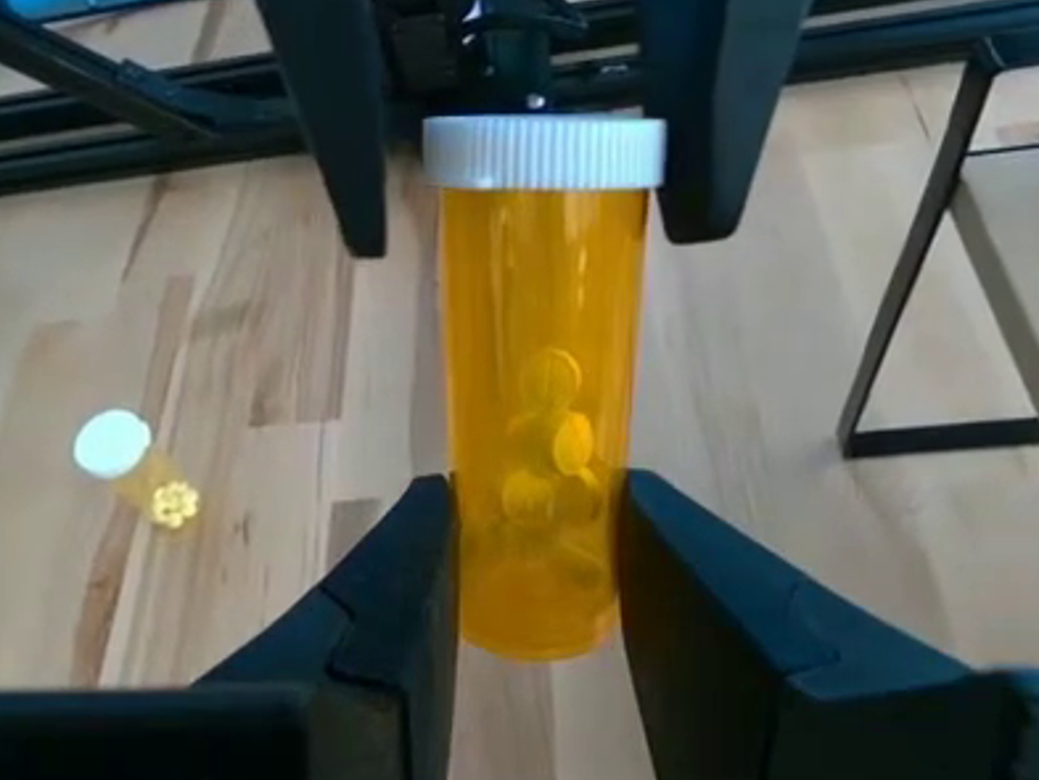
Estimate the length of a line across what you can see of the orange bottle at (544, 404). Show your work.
Real span ~ 6.1 cm
Edge pixels: (544, 115), (544, 662)
Span in pixels = 662 - 115 = 547 px
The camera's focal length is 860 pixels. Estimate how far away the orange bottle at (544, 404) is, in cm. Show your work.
Depth = focal length * real span / span in pixels = 860 * 6.1 / 547 = 9.6 cm
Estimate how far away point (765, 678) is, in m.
0.061
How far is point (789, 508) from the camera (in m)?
0.321
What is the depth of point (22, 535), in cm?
37.5
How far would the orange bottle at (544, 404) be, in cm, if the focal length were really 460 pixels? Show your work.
Depth = focal length * real span / span in pixels = 460 * 6.1 / 547 = 5.1 cm
